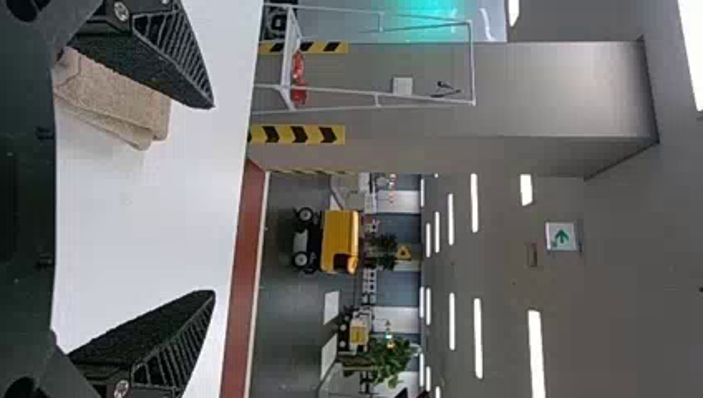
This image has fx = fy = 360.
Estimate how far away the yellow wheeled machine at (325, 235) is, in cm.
421.2
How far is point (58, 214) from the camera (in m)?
0.30
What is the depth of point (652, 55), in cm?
223.5
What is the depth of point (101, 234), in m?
0.35
